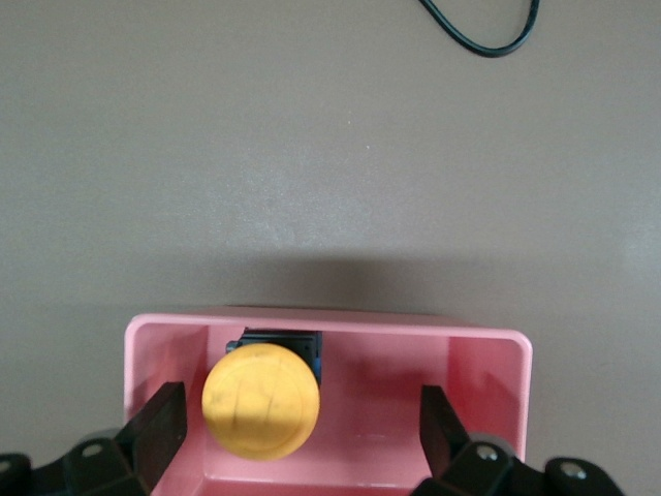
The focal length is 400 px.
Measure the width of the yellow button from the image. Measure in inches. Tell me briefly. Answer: 1.5 inches, roughly.
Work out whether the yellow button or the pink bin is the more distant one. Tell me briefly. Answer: The pink bin, I'd say.
